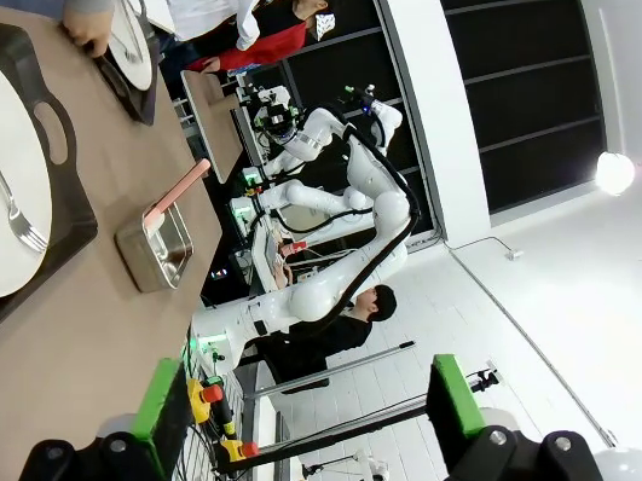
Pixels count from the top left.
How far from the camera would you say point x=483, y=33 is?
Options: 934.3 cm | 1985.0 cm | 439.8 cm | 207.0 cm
439.8 cm
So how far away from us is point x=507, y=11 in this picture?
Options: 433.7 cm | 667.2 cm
433.7 cm
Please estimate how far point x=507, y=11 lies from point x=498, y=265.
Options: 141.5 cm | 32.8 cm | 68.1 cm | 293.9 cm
293.9 cm
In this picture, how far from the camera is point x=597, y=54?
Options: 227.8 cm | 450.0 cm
450.0 cm
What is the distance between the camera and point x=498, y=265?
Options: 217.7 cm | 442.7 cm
442.7 cm
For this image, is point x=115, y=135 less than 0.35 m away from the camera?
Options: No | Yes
No
